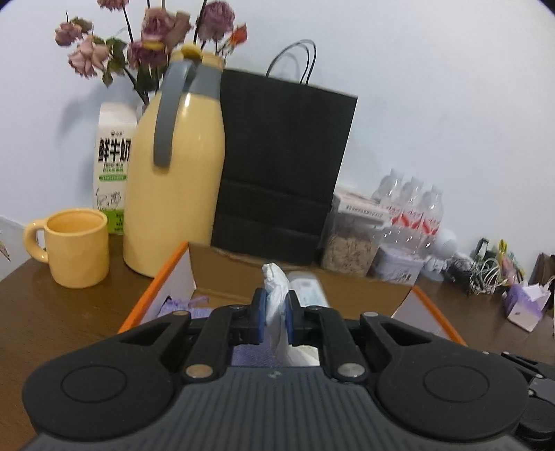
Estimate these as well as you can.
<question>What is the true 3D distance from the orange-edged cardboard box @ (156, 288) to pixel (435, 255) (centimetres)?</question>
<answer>Roughly 64.1cm in a straight line.</answer>
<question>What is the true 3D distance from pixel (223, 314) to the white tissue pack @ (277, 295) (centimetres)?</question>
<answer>Roughly 4.3cm in a straight line.</answer>
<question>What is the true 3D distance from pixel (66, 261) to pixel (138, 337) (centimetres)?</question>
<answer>Roughly 26.3cm in a straight line.</answer>
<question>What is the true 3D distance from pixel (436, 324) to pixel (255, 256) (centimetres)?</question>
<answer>Roughly 32.8cm in a straight line.</answer>
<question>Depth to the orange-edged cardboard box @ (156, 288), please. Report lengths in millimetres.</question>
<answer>About 208mm.</answer>
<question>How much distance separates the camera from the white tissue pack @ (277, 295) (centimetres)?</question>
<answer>Roughly 13.1cm.</answer>
